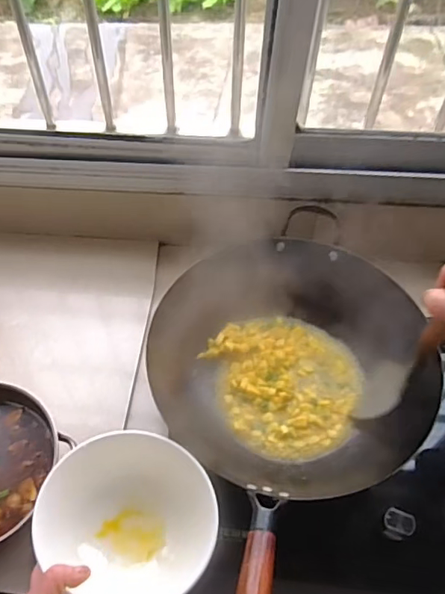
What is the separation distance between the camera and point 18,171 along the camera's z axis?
0.84 m

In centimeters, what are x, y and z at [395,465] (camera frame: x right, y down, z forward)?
(20.3, 20.0, 59.6)

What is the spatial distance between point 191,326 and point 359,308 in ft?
0.72

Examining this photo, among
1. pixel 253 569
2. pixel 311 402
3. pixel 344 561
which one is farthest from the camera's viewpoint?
pixel 344 561

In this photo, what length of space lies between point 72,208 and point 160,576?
0.73 meters

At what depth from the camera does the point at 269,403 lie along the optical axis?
715 millimetres

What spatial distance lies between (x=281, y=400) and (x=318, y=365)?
8.6 centimetres

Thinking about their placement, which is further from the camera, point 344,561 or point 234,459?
point 344,561

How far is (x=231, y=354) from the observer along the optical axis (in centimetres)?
75.3

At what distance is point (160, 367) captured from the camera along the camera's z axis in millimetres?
649

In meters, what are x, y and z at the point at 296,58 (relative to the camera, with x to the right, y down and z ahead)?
(0.090, -0.296, 0.692)

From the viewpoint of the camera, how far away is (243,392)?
71.8cm

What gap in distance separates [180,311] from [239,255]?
0.341 ft

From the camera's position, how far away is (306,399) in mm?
721

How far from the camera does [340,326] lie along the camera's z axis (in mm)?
684

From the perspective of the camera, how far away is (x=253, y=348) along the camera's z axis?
2.491ft

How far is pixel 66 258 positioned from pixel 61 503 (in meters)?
0.62

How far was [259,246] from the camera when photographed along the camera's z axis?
673mm

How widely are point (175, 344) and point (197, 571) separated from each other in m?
0.32

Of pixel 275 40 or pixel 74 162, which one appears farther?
pixel 74 162

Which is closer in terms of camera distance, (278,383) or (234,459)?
(234,459)

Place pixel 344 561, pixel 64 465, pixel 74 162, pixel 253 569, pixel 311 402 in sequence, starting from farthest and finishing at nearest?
pixel 344 561, pixel 74 162, pixel 311 402, pixel 253 569, pixel 64 465

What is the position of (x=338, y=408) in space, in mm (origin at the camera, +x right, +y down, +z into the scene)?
(162, 160, 715)
